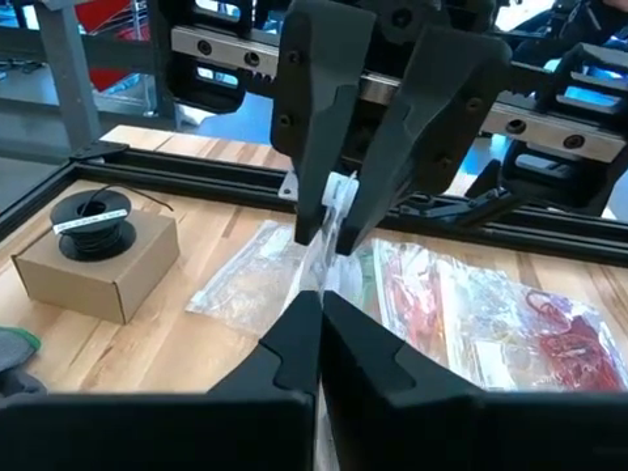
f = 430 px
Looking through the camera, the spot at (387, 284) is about 40.4 centimeters away.
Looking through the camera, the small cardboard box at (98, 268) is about 34.9 centimeters away.
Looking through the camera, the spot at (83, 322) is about 36.2 centimeters away.
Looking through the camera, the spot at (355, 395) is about 7.2 centimeters away.
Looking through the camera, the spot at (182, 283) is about 41.8 centimeters away.
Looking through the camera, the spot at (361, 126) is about 17.2 centimeters away.
